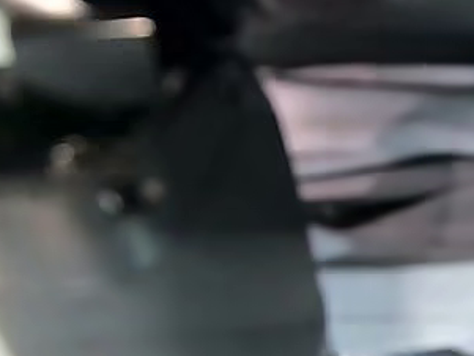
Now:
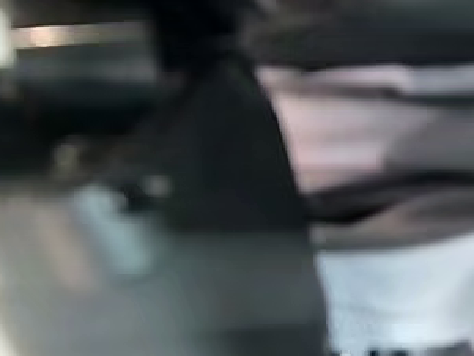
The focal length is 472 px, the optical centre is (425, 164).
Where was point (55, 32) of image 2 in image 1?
moved
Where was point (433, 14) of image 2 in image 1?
on the gripper
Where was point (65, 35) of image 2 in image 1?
moved
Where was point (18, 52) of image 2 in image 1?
on the gripper
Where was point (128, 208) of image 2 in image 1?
on the gripper
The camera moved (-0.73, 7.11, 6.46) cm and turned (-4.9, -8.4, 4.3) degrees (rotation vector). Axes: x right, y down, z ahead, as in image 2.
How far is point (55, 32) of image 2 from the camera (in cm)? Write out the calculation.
In image 1: it moved, so can't triangulate
Estimated depth ~ 5.2 cm
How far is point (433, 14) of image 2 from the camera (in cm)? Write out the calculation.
In image 1: it moves with the camera, so can't triangulate
Estimated depth ~ 6.8 cm
